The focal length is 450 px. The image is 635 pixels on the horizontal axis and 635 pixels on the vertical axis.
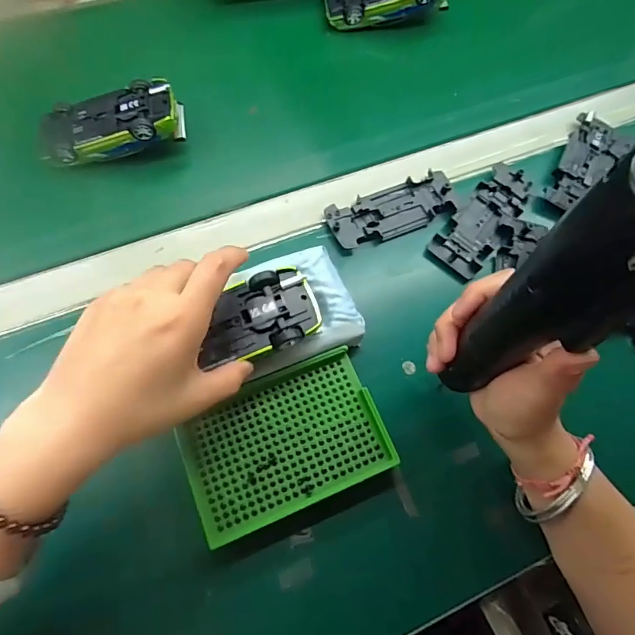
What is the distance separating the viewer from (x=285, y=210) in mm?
395

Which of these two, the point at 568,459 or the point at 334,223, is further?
the point at 334,223

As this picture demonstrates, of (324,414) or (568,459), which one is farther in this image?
(324,414)

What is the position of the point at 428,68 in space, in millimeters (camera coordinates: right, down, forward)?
(123, -278, 496)

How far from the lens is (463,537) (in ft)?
1.078

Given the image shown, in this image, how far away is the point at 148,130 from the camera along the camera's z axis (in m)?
0.371

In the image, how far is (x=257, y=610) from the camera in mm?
299

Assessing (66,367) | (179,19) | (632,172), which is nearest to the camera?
(632,172)

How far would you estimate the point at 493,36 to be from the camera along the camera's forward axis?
0.516 metres

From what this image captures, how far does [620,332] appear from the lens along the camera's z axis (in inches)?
15.71

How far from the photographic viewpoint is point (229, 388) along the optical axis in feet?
0.883

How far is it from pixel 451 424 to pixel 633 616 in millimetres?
153

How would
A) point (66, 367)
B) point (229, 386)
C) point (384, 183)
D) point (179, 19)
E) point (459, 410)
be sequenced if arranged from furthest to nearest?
point (179, 19) → point (384, 183) → point (459, 410) → point (229, 386) → point (66, 367)

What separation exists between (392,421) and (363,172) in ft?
0.738

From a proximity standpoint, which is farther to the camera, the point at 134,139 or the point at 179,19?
the point at 179,19

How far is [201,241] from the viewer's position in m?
0.374

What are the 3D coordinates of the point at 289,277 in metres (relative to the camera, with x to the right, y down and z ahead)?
(-0.020, -0.029, 0.314)

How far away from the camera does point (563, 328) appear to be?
19.6 centimetres

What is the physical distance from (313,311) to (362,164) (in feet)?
0.618

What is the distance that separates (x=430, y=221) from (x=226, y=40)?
31.2 cm

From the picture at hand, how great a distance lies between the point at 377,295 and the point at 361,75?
0.270 m

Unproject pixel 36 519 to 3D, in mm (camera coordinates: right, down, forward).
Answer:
(-130, 93, 204)

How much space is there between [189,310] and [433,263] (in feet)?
0.783
